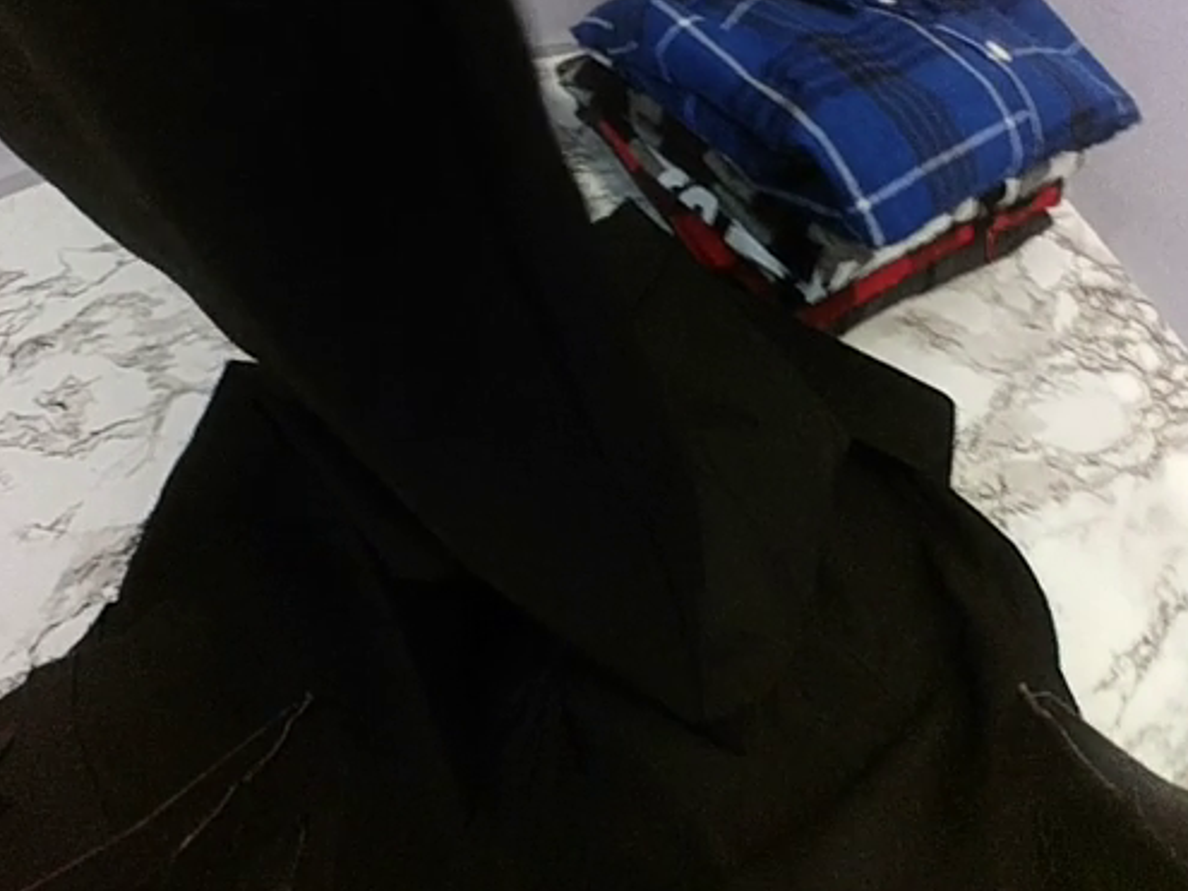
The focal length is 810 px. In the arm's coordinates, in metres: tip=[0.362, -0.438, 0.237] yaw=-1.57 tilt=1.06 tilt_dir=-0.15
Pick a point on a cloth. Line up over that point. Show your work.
Cloth: at (865, 58)
Spot straight below the gripper: (538, 804)
Offset right in the picture: about 0.109 m
Offset up in the picture: about 0.279 m
Picture right, in the arm's axes = (cos(yaw), sin(yaw)) = (cos(-1.57), sin(-1.57)) = (0.001, -1.000)
Picture up, in the arm's axes = (-sin(yaw), cos(yaw)) = (1.000, 0.001)
Move = offset right * picture right + offset up * picture up = 0.109 * (0.001, -1.000) + 0.279 * (1.000, 0.001) = (0.279, -0.109) m
New position = tip + move = (0.362, -0.438) + (0.279, -0.109) = (0.641, -0.547) m
Length of the move = sqrt(0.279^2 + (-0.109)^2) = 0.300 m
Lined up to begin with (within 0.02 m)? 0.300 >= 0.02, so no
